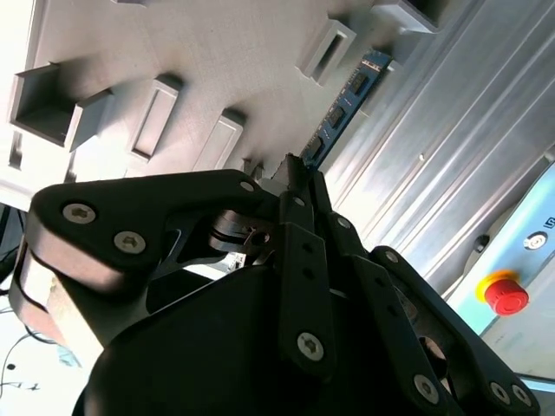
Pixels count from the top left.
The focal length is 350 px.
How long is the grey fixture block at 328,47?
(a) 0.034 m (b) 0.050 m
(a)
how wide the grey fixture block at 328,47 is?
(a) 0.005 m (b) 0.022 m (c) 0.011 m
(b)
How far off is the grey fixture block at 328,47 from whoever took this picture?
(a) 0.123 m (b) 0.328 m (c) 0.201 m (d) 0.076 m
(c)
